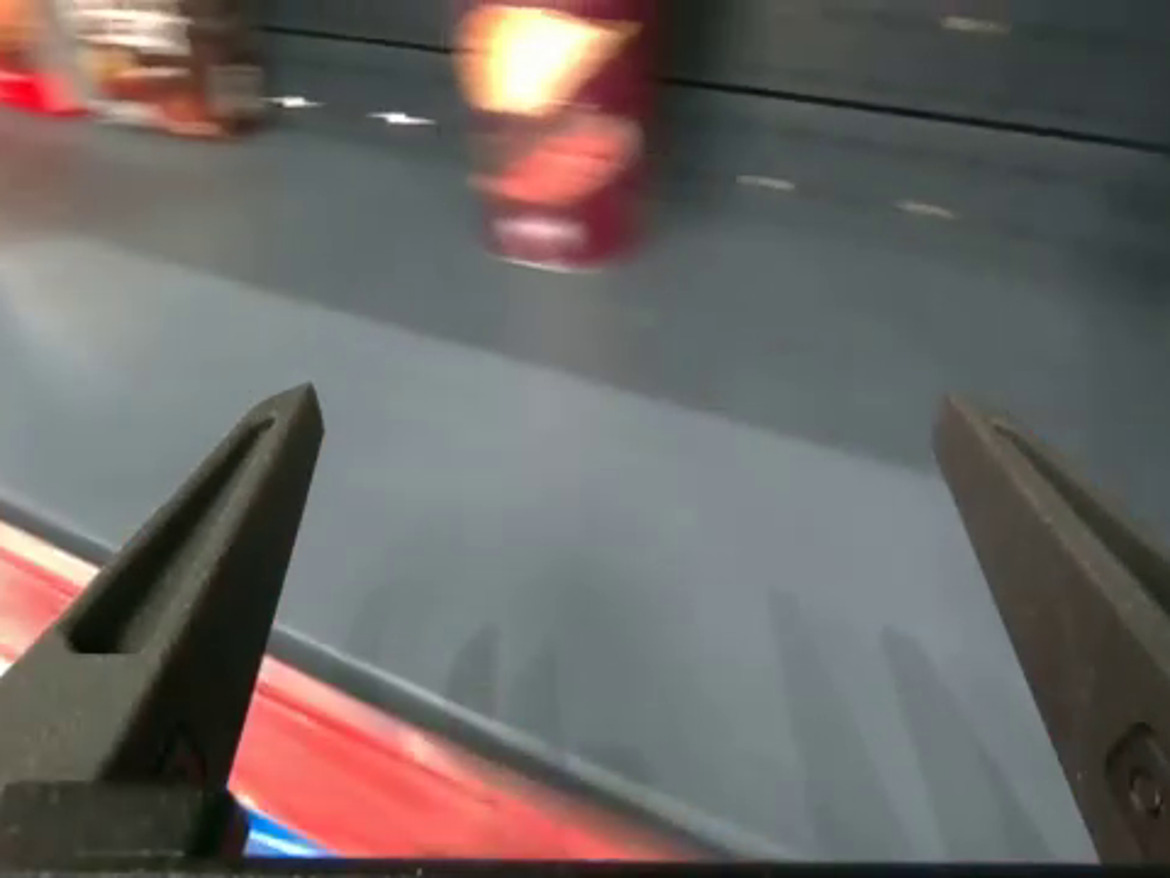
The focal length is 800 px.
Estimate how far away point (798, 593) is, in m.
0.230
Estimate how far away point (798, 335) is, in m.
0.330
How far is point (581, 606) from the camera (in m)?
0.226
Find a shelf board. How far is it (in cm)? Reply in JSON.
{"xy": [608, 488], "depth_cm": 26.2}
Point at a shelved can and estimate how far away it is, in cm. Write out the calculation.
Pixel: (561, 135)
Opposite edges: (474, 135), (644, 135)
Size in pixels = 644 - 474 = 170 px
Real size ≈ 7.5 cm
Depth = focal length · real size / size in pixels = 800 · 7.5 / 170 = 35.3 cm
